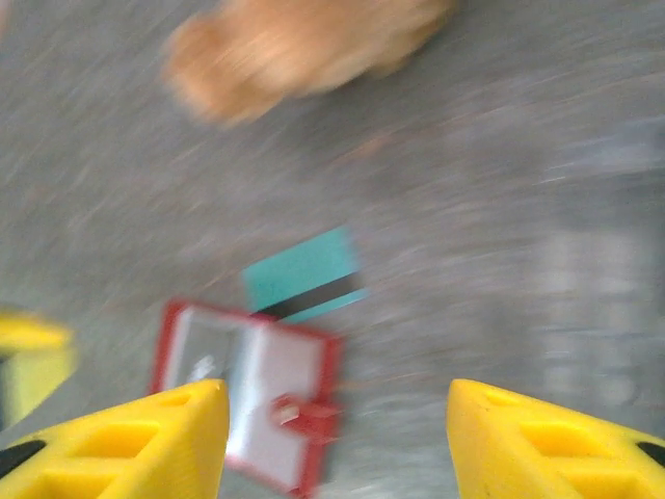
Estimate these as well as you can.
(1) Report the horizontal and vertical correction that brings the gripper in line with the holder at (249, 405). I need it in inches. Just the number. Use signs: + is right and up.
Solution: (-2.4, -5.9)
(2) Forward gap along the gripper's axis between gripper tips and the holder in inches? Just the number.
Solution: 5.3
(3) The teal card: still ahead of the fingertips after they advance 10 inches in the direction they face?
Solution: No
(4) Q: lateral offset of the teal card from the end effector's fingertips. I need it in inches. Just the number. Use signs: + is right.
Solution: -0.9
